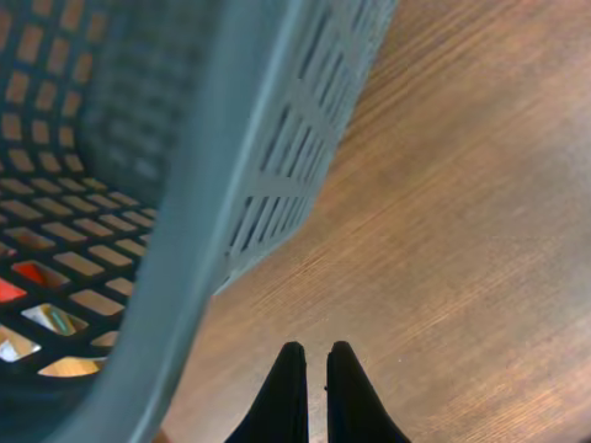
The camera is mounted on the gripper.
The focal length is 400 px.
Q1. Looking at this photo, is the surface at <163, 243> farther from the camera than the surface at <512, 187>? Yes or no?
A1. no

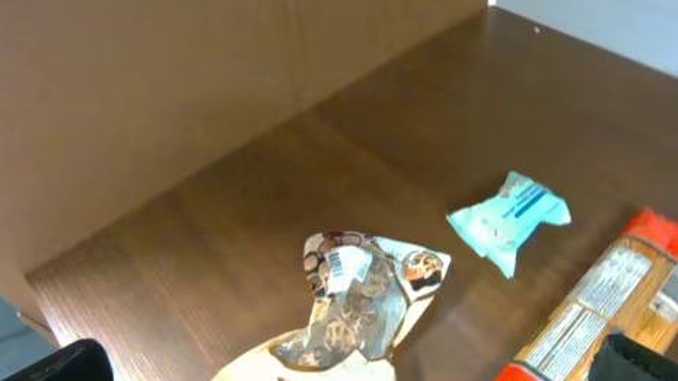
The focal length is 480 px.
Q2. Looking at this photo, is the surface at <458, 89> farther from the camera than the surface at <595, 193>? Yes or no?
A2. yes

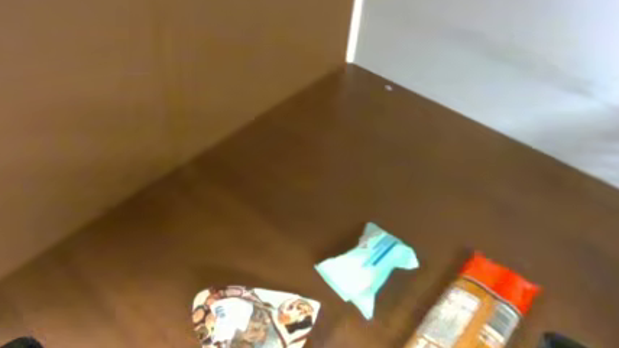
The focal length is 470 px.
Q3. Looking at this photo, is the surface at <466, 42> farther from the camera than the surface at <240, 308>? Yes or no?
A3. yes

